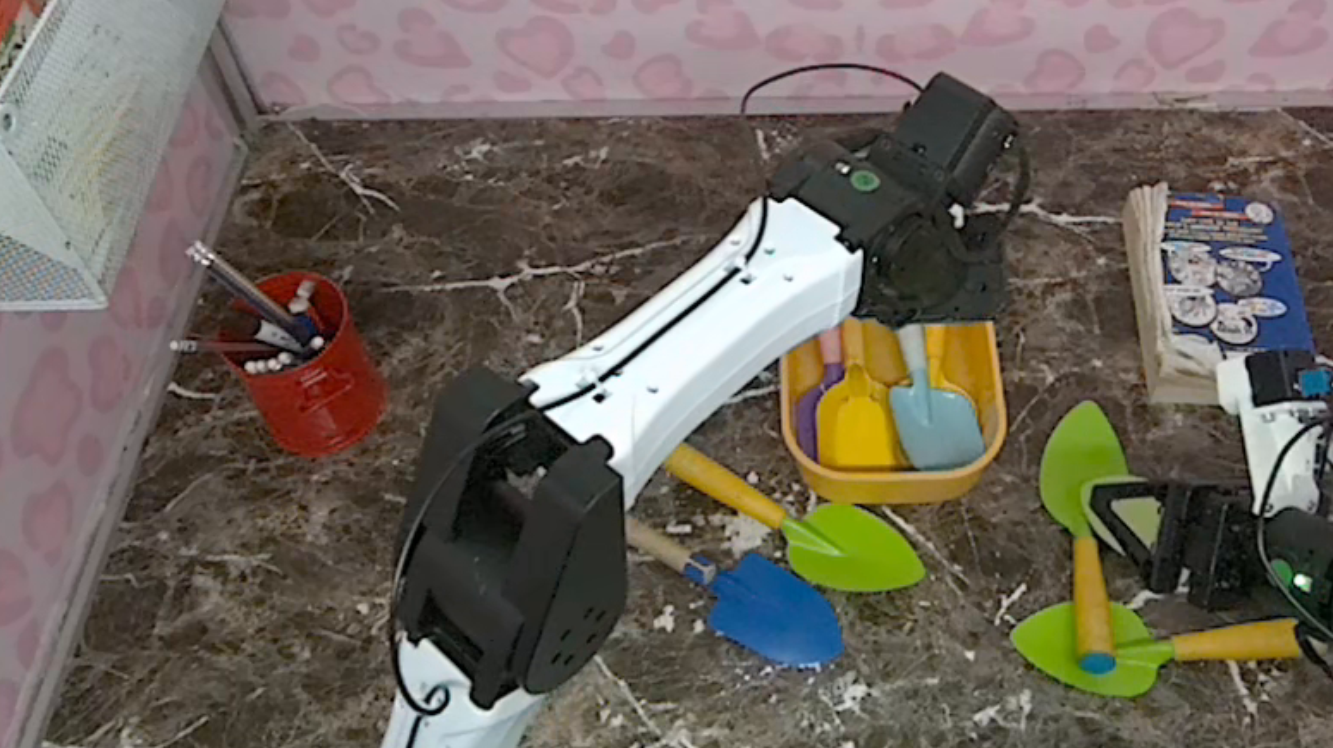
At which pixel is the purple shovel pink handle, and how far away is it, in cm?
(809, 408), 100.6 cm
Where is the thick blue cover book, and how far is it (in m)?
(1216, 279), 1.072 m
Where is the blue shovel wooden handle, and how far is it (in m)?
(764, 604), 0.918 m
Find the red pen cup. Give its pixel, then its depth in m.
(289, 336), 0.970 m
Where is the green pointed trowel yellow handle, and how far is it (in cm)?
(833, 544), 94.6 cm
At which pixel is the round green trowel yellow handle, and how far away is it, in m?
(1051, 637), 0.894 m
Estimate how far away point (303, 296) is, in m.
0.970
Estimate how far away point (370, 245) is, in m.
1.139
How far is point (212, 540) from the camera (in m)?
0.958
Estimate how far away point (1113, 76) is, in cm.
126.3
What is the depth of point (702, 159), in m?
1.202
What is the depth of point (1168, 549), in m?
0.712
